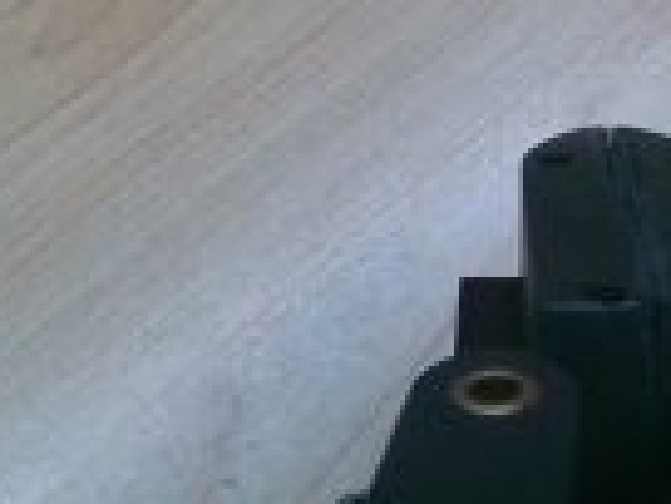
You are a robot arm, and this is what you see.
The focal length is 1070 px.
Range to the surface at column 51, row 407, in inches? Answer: 5.7 in
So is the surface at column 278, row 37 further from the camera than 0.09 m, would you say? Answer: yes
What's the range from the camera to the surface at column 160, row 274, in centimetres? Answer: 15.1 cm
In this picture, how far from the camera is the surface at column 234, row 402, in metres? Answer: 0.143 m
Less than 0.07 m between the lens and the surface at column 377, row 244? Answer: no
